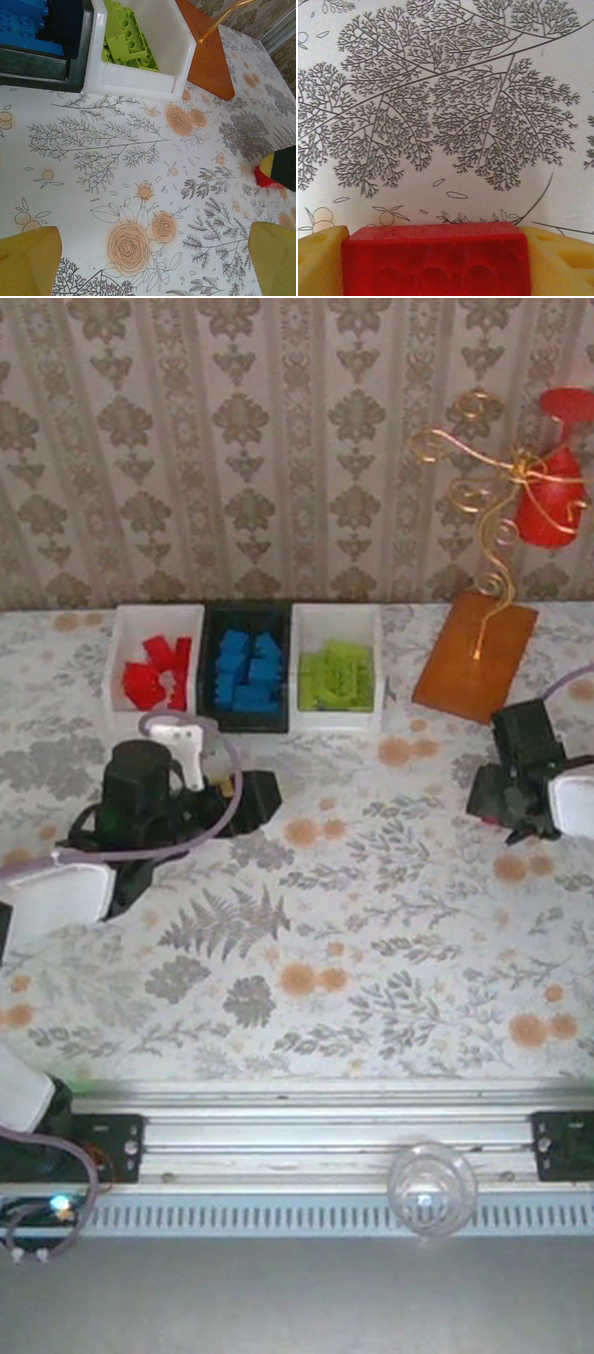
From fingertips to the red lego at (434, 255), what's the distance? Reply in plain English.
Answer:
About 1.0 cm.
